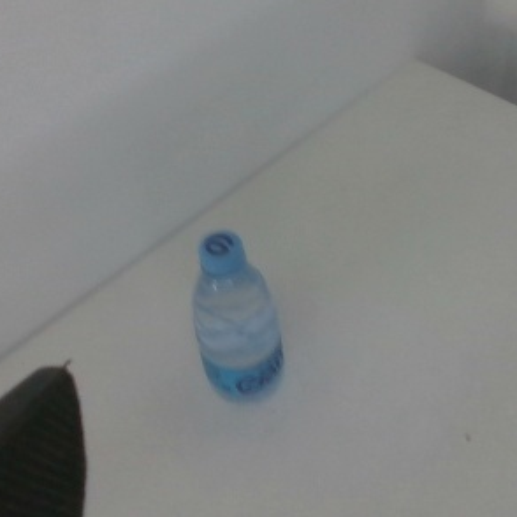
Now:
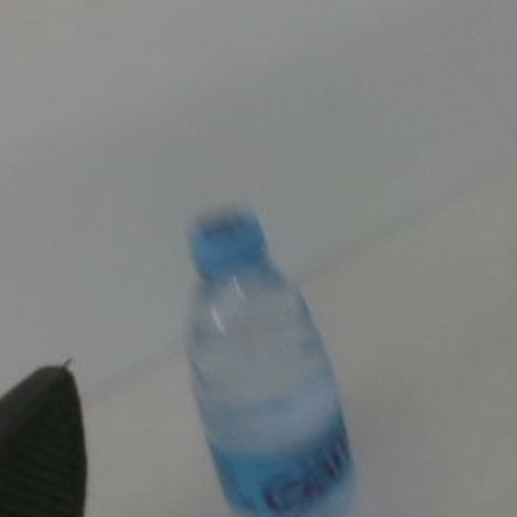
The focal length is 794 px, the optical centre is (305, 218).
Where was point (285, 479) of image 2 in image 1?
[250, 377]
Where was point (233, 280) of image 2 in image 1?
[228, 281]
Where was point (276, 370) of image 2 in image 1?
[248, 326]
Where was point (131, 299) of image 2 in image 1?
[119, 230]
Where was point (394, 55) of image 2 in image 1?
[306, 29]
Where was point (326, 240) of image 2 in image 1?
[251, 165]
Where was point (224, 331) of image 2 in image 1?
[220, 311]
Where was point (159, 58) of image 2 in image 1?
[141, 73]
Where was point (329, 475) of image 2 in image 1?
[273, 372]
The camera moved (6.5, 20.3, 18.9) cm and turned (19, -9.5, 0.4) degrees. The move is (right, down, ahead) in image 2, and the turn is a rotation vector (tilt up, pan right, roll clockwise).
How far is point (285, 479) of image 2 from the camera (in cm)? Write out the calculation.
Same point in image 1: (250, 377)
Lens distortion: small
Corrected for the turn = (250, 377) rotated by (-19, 9.5, -0.4) degrees = (387, 684)
Parallax in y = 684 - 479 = 205 px
Pixels from centre = 684 - 218 = 466 px
Depth = (focal length * move down - pixels from centre * move ahead) / parallax = (794 * 20.3 - 466 * 18.9) / 205 = (16118.2 - 8807.4) / 205 = 7310.8 / 205 = 35.7 cm
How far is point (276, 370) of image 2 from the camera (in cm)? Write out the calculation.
Same point in image 1: (248, 326)
Lens distortion: small
Corrected for the turn = (248, 326) rotated by (-19, 9.5, -0.4) degrees = (384, 619)
Parallax in y = 619 - 370 = 249 px
Pixels from centre = 619 - 218 = 401 px
Depth = (focal length * move down - pixels from centre * move ahead) / parallax = (794 * 20.3 - 401 * 18.9) / 249 = (16118.2 - 7578.9) / 249 = 8539.3 / 249 = 34.3 cm
